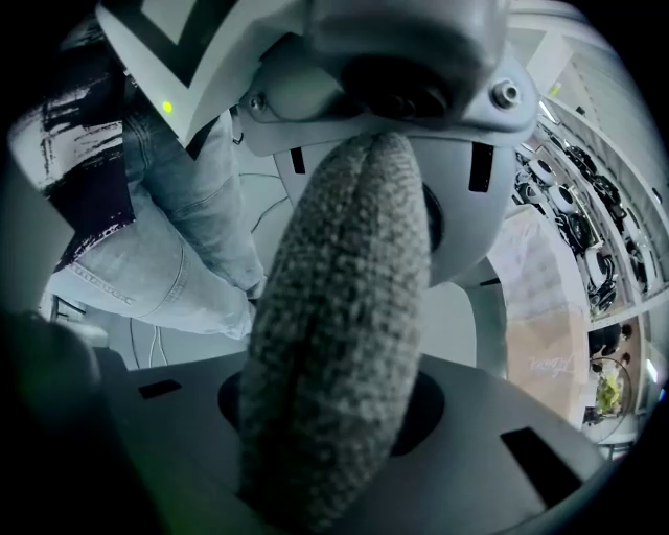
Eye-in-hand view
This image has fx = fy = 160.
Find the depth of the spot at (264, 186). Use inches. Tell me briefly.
Somewhere near 44.1 inches.
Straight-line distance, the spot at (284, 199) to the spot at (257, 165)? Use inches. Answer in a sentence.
My estimate is 20.8 inches.
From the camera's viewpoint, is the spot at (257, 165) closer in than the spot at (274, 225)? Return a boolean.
false
